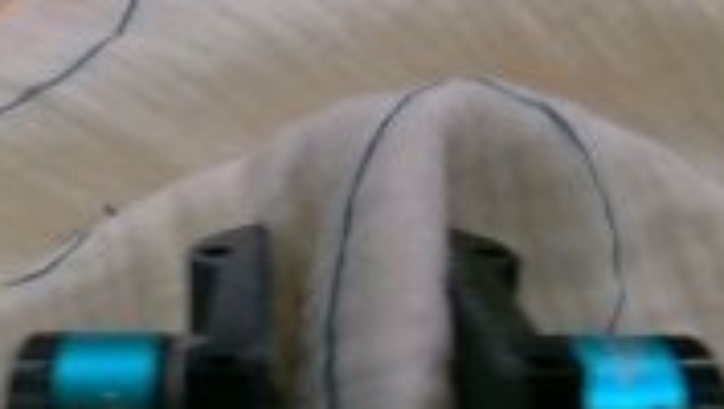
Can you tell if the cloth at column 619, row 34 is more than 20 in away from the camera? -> no
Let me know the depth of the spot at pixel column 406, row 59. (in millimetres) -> approximately 170 mm
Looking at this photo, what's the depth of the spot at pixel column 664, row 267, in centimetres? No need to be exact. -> approximately 13 cm
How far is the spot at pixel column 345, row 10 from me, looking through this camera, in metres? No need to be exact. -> approximately 0.17 m
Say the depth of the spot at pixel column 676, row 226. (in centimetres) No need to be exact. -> approximately 13 cm
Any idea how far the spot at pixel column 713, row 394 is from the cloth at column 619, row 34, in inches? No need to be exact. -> approximately 4 in
